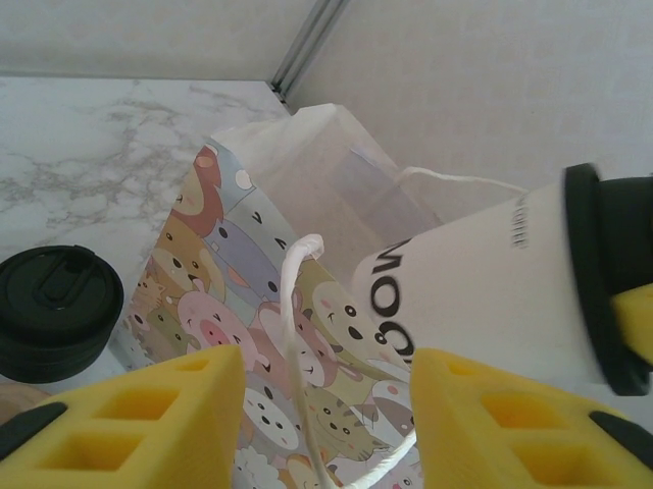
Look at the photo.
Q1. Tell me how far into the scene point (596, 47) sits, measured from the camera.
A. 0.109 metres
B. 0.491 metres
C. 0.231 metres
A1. B

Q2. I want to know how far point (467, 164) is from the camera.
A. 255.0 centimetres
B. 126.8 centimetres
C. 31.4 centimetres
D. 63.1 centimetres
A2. D

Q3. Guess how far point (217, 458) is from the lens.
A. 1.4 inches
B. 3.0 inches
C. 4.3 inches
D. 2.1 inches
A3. B

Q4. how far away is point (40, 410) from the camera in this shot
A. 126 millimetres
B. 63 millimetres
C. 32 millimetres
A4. B

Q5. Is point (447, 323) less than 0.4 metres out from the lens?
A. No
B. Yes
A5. B

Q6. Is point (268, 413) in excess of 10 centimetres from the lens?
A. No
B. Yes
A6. B

